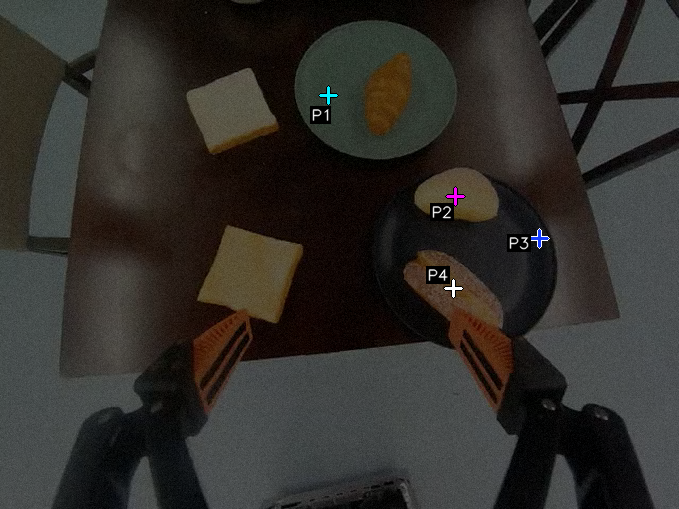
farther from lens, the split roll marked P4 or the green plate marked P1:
the green plate
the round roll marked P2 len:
10.9 centimeters
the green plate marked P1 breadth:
25.9 centimeters
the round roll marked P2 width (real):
6.6 centimeters
